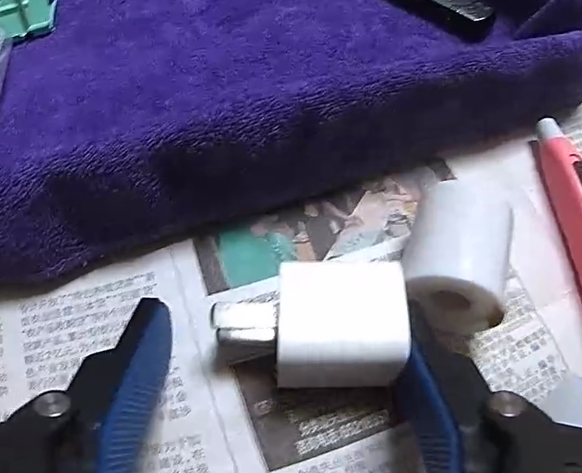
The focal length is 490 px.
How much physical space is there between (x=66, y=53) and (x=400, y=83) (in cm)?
14.2

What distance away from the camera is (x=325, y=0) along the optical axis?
0.667 ft

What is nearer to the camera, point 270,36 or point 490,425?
point 490,425

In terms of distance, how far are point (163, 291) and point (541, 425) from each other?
0.330 ft

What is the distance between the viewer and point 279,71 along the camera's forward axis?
176 mm

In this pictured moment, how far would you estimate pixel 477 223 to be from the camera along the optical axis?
0.374 ft

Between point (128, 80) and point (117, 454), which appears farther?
point (128, 80)

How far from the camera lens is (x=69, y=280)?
133mm

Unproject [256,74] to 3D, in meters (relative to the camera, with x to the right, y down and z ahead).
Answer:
(-0.013, -0.060, 0.175)

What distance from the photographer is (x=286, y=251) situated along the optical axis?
0.14m

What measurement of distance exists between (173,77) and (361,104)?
3.23 inches

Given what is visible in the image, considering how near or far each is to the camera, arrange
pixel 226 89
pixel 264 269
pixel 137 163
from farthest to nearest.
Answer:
pixel 226 89, pixel 264 269, pixel 137 163

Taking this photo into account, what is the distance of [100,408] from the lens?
79mm

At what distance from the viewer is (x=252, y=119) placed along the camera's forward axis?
12.0cm

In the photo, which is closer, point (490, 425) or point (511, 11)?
point (490, 425)

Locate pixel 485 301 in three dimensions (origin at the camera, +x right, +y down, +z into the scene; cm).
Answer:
(4.6, 1.6, 11.0)

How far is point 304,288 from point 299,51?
11.4 cm

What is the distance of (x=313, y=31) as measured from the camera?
0.19 m

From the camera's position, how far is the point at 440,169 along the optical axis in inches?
6.19

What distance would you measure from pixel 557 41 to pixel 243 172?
4.68 inches

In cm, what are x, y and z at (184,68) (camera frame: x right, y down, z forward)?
(-4.1, -6.4, 17.5)

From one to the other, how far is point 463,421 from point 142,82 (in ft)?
0.51

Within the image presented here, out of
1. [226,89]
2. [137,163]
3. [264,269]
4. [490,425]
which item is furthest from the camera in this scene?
[226,89]
